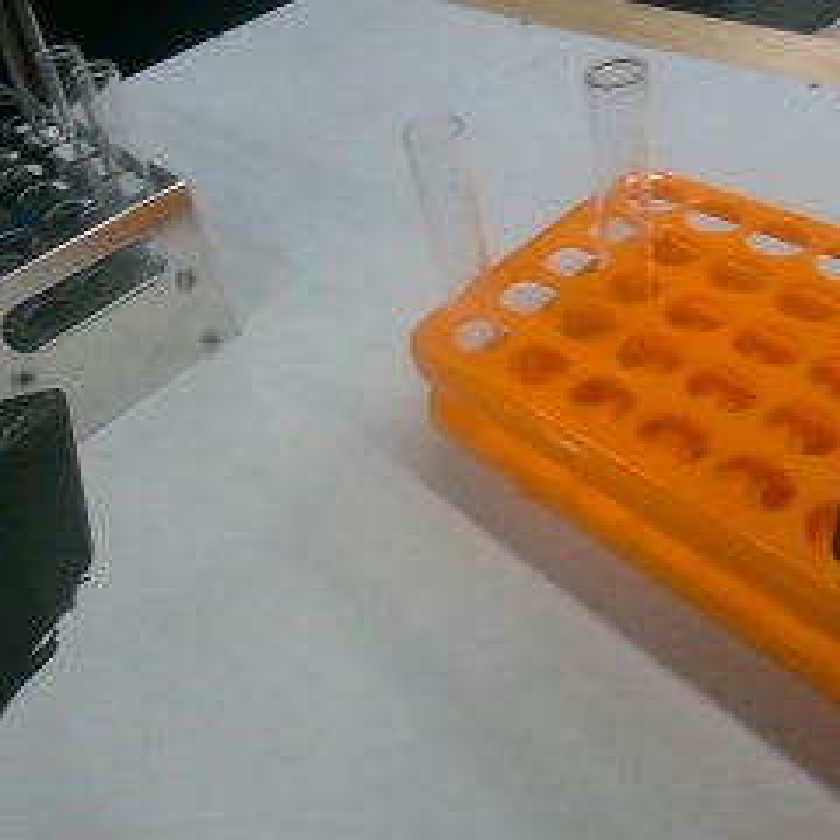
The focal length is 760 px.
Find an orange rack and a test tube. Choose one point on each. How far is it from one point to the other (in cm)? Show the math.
Orange rack: pixel (649, 386), depth ≈ 20.6 cm
Test tube: pixel (621, 75), depth ≈ 18.9 cm
Offset in the image plane ≈ 7.8 cm
Depth offset = 20.6 − 18.9 = 1.7 cm
Total distance = √(offset in the image plane² + depth offset²) = √(7.8² + 1.7²) = 8.0 cm
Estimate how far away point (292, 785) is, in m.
0.196
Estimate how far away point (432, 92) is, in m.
0.455
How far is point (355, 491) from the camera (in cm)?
25.9
